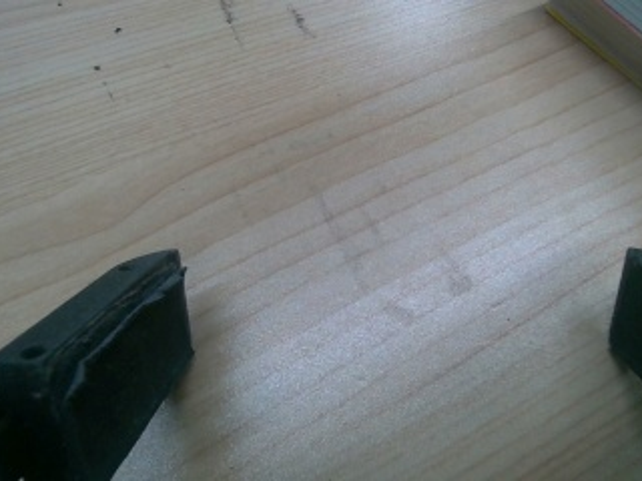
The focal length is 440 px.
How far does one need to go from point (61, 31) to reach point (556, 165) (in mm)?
160

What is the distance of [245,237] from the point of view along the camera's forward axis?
0.110 m

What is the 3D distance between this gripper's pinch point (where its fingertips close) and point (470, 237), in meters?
0.022

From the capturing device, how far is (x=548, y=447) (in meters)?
0.084

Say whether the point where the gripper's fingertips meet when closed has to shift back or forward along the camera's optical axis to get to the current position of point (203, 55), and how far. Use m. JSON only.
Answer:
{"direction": "forward", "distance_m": 0.027}

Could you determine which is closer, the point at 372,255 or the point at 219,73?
the point at 372,255

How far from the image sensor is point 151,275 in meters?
0.077

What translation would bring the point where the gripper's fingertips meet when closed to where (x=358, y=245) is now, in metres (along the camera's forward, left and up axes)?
(-0.006, 0.009, 0.006)

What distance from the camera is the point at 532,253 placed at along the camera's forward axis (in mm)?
102

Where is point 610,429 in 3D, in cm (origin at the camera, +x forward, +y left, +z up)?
(8.4, -5.9, -3.9)

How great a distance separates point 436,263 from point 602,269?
0.131 ft

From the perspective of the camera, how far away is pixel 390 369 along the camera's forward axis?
0.307ft

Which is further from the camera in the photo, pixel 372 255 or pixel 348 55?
pixel 348 55

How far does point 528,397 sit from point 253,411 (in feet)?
0.190

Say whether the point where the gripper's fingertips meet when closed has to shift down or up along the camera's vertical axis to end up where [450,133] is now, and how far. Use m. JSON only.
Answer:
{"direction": "up", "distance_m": 0.038}

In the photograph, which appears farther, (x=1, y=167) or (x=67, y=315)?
(x=1, y=167)

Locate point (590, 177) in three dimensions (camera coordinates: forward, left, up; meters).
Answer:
(0.110, -0.072, 0.017)

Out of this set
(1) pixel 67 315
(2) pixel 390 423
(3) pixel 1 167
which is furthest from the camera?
(3) pixel 1 167

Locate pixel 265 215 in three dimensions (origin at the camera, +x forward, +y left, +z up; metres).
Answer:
(0.113, 0.014, 0.006)

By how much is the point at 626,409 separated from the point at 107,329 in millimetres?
99

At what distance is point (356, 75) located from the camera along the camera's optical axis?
0.132 meters

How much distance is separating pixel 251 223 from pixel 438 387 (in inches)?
2.33

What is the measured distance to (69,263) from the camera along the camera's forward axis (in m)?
0.111

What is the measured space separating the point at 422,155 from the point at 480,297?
1.66 inches

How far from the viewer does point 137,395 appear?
7.1cm

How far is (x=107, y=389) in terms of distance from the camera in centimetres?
6.4

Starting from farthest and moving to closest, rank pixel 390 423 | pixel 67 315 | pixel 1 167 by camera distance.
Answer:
pixel 1 167
pixel 390 423
pixel 67 315
